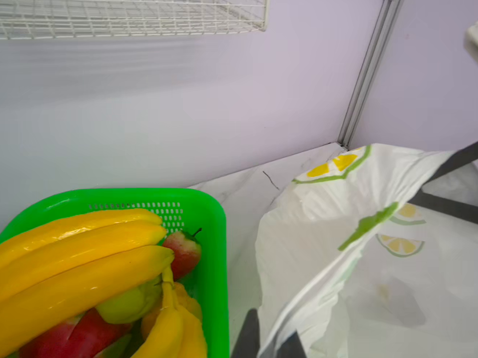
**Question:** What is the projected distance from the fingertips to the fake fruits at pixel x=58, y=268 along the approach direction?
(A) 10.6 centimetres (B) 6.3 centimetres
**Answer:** A

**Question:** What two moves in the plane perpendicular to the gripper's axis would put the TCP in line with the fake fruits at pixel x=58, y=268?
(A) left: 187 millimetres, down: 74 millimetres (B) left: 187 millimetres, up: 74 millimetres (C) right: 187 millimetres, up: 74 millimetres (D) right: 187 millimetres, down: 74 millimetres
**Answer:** A

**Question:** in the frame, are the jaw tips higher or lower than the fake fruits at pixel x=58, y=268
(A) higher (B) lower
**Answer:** B

